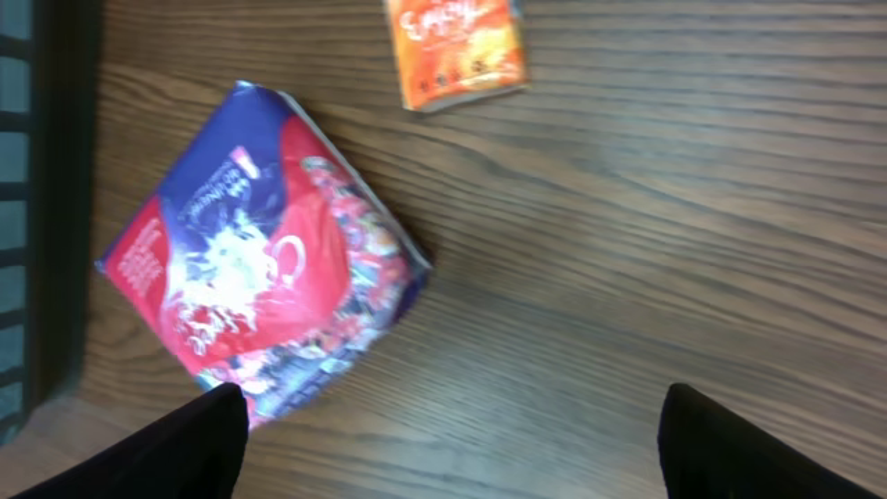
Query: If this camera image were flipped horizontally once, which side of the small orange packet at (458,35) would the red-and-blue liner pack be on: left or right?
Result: Right
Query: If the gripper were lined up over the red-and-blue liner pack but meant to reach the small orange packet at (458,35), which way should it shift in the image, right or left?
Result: Right
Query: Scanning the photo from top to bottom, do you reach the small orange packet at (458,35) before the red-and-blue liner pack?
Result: Yes
